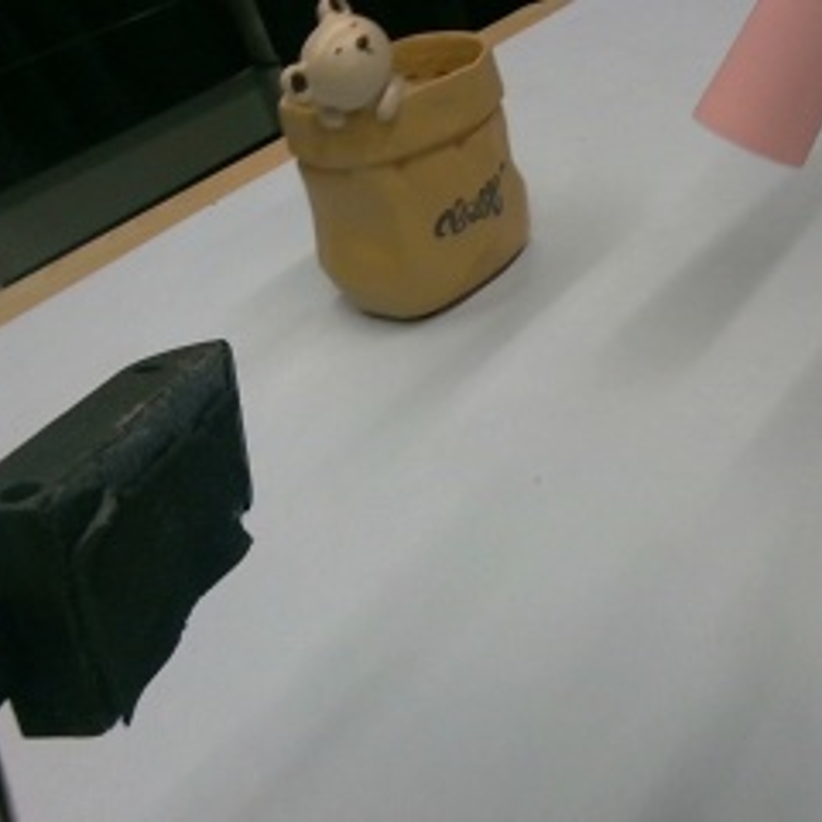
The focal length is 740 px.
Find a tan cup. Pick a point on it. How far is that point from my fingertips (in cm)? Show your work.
Where the fingertips would meet: pixel (581, 453), depth: about 11.2 cm
Tan cup: pixel (409, 179), depth: about 24.4 cm
Ahead = object depth - fingertip depth = 24.4 - 11.2 = 13.2 cm
Right of the fingertips: about -4.4 cm
Down from the fingertips: about -8.2 cm
Total distance = sqrt(ahead^2 + right^2 + down^2) = sqrt(13.2^2 + (-4.4)^2 + (-8.2)^2) = 16.2 cm
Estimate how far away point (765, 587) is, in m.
0.17
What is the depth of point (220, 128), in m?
1.71
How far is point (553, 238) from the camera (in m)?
0.30
